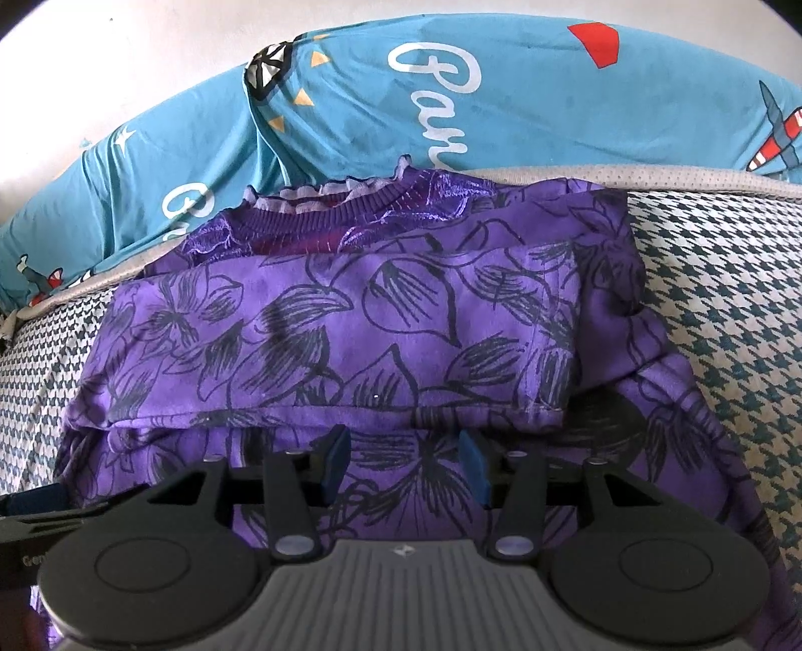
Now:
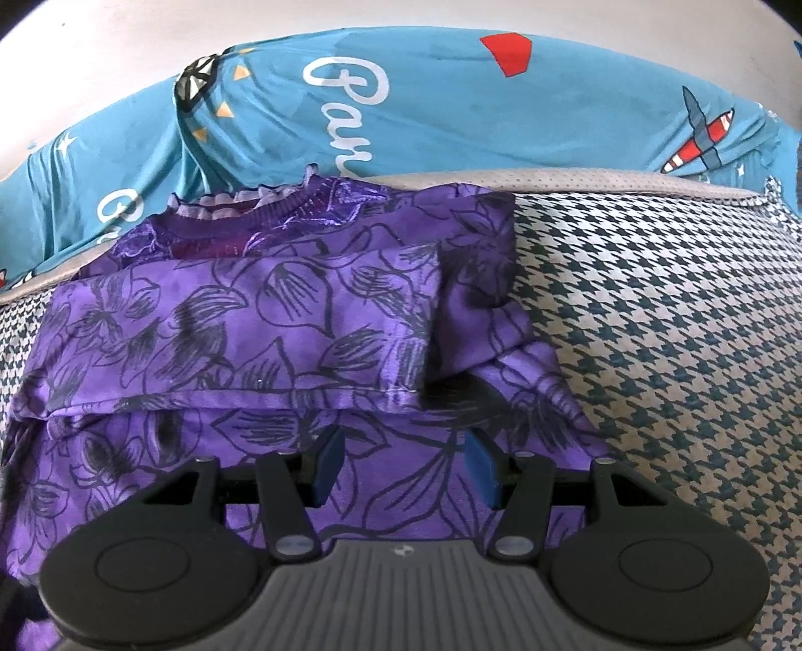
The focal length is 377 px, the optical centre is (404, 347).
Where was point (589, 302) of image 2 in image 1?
[708, 309]
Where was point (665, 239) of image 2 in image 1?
[763, 242]
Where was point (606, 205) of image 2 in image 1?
[704, 204]
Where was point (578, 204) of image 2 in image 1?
[679, 203]
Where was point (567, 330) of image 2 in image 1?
[691, 339]
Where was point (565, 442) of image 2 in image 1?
[700, 463]
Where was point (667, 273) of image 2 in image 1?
[770, 279]
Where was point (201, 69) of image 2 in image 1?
[272, 56]
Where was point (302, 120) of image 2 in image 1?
[390, 109]
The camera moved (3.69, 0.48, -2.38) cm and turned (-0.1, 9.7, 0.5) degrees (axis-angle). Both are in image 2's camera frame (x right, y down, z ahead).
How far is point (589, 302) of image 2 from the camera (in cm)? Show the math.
In image 1: (708, 309)
Lens distortion: too large to triangulate
Depth ≈ 24.9 cm
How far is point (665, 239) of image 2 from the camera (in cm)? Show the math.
In image 1: (763, 242)
Lens distortion: too large to triangulate
Depth ≈ 29.5 cm
